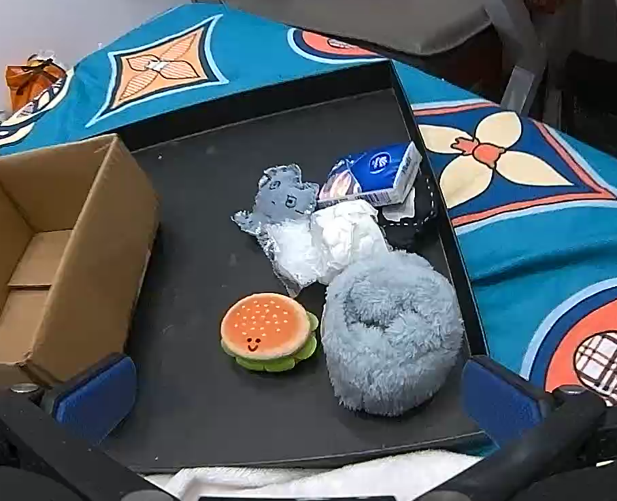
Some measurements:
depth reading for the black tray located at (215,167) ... 45.7 cm
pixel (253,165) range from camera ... 44.5 cm
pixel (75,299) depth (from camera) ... 28.1 cm
